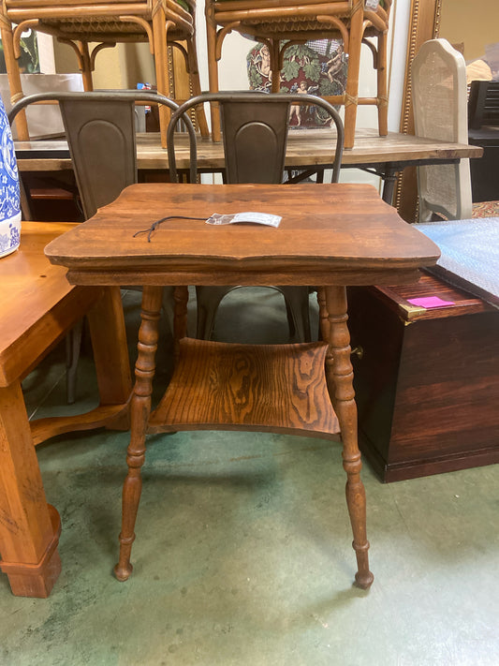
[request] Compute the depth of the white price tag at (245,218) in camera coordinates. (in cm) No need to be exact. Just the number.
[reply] 114
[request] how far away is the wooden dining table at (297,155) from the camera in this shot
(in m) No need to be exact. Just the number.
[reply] 1.81
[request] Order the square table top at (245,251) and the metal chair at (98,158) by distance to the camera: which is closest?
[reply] square table top
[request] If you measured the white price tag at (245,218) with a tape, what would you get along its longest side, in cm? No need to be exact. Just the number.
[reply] 14
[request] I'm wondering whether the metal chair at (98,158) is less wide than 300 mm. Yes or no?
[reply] no
